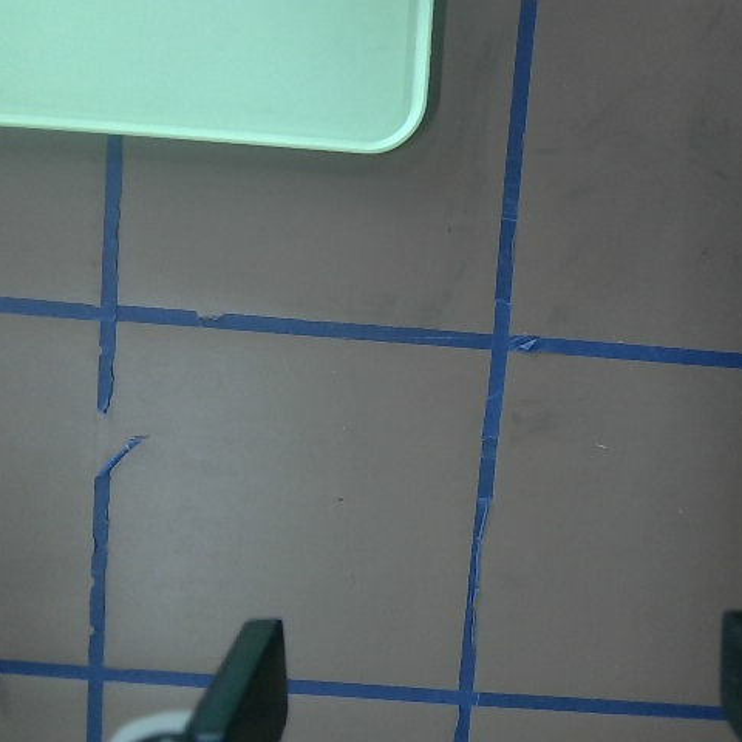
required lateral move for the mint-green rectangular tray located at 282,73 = left
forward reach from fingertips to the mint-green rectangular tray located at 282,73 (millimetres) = 287
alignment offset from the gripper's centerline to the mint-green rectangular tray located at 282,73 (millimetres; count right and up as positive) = -111, 207
